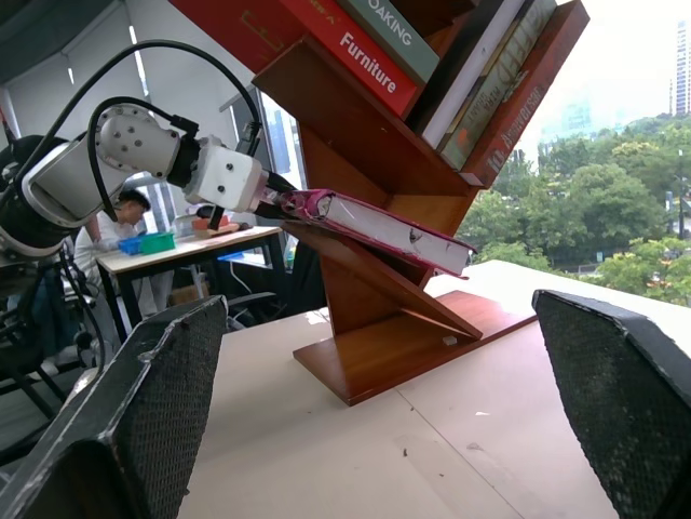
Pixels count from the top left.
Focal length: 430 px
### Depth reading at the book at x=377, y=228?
About 387 mm

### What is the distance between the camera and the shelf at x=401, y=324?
About 604 mm

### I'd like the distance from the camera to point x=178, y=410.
About 72 mm

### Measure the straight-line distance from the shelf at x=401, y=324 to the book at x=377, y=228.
About 253 mm

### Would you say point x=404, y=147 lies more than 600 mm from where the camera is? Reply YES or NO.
NO

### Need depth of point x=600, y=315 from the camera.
About 76 mm

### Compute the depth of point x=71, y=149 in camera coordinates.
About 368 mm

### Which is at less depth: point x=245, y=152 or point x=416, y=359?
Point x=245, y=152

